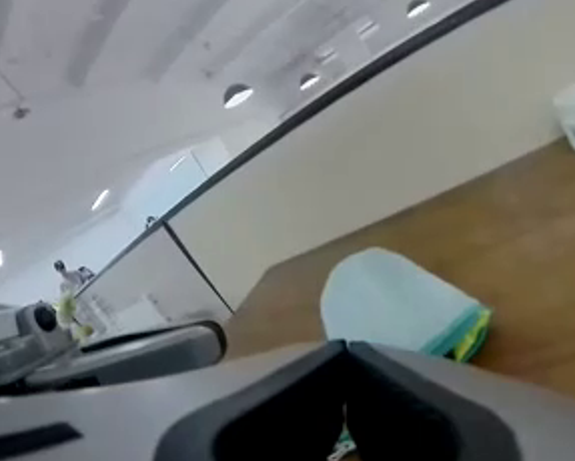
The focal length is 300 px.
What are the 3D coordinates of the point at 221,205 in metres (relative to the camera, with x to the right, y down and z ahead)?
(-0.171, -0.062, 0.786)

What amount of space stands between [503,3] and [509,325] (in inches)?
18.90

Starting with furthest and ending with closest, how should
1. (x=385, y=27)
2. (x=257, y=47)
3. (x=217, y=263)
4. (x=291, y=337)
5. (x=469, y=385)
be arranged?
(x=257, y=47) > (x=385, y=27) > (x=217, y=263) > (x=291, y=337) > (x=469, y=385)

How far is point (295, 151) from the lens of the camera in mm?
615

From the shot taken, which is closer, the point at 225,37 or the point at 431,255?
the point at 431,255

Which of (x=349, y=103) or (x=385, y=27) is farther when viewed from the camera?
(x=385, y=27)

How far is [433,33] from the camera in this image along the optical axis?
0.398 meters

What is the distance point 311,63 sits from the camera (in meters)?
4.414

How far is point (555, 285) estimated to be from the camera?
0.200 metres

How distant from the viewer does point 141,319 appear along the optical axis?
915 millimetres

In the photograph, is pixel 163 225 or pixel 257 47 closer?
pixel 163 225

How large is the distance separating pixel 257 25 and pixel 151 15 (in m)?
1.634

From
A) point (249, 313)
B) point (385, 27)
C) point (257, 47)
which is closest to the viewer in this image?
point (249, 313)

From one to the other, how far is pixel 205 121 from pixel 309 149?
523.7 cm

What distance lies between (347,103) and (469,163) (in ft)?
0.830

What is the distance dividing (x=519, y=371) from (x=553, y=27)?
0.507m

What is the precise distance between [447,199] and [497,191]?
0.327ft

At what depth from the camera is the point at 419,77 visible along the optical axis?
1.429ft

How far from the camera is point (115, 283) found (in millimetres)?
1292

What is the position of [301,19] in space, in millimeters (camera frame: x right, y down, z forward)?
(99, -3295, 4078)

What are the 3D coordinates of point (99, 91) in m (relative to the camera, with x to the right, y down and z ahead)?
(-2.822, -1.908, 3.927)

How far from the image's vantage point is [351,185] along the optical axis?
1.949 feet

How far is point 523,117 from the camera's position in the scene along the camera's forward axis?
1.255 ft
